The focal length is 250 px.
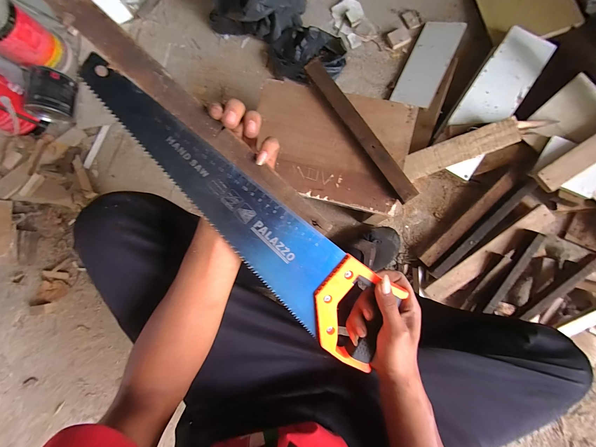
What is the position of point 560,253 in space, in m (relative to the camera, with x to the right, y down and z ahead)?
(0.667, 0.077, 0.642)

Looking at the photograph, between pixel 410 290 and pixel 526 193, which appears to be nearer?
pixel 410 290

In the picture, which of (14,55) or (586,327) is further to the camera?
(14,55)

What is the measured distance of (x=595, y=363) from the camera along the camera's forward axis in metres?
0.64

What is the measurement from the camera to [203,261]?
0.28m

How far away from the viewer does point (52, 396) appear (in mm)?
778

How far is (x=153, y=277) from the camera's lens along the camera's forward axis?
32.9cm

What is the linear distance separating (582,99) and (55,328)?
1.57 metres

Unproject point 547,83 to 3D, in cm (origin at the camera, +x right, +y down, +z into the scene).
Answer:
(60.7, -34.0, 61.5)

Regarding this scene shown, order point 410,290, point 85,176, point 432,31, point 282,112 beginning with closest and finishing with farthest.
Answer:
1. point 410,290
2. point 282,112
3. point 432,31
4. point 85,176

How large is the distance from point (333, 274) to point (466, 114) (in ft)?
2.02

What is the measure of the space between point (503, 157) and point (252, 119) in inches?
26.60

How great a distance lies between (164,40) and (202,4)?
0.17m

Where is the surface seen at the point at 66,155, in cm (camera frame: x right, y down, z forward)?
(-70.5, -20.8, 77.0)

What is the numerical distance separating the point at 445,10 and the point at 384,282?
2.845 ft

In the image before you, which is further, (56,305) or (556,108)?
(56,305)

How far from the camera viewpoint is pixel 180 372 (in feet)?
0.97

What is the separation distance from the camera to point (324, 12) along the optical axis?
0.76 m

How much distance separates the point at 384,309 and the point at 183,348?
236mm

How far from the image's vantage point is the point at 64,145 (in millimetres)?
814

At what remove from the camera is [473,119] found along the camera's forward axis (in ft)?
2.08

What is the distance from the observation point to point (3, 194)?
0.80m

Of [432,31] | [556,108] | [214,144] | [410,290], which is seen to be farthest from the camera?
[432,31]
